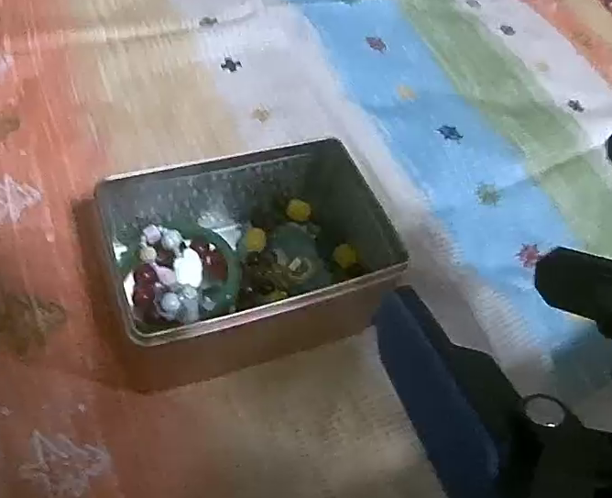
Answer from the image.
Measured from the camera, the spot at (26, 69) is 14.6 inches away.
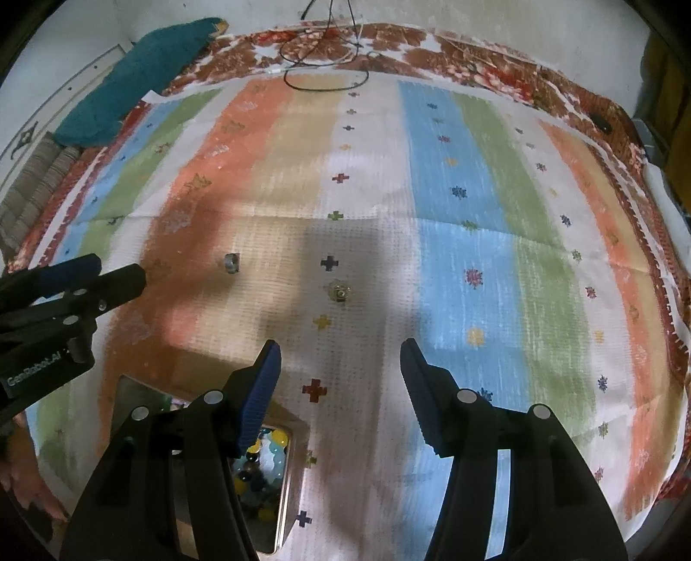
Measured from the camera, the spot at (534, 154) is 13.6 inches away.
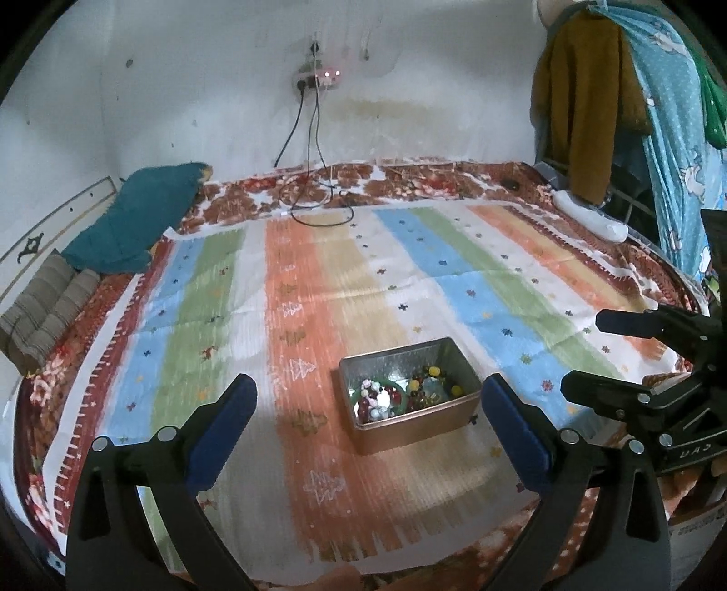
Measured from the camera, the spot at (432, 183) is 40.4 inches away.
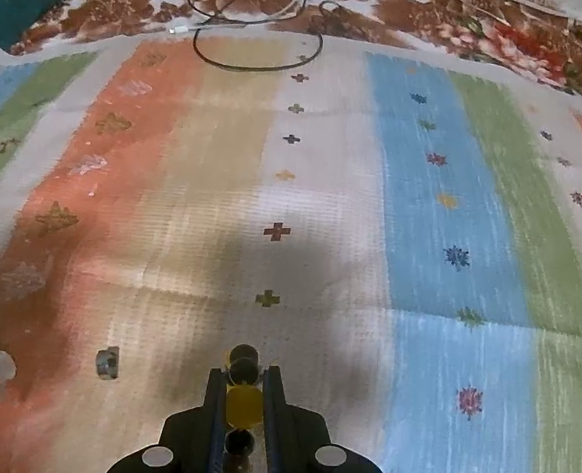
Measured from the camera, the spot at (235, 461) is 4.2 inches away.
